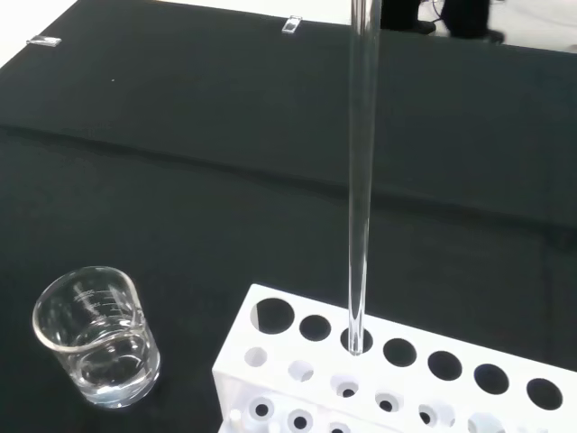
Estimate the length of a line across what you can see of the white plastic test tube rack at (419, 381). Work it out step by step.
Actual span ≈ 20.1 cm
Edge pixels: (217, 359), (526, 359)
Span in pixels = 526 − 217 = 309 px
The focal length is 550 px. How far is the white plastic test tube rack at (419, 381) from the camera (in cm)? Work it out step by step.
Distance from the camera = focal length × actual span / span in pixels = 550 × 20.1 / 309 = 35.8 cm
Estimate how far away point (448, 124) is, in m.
0.666
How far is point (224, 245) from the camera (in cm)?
54.1
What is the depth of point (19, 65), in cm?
77.1
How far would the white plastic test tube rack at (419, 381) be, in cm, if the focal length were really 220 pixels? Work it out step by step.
Distance from the camera = focal length × actual span / span in pixels = 220 × 20.1 / 309 = 14.3 cm
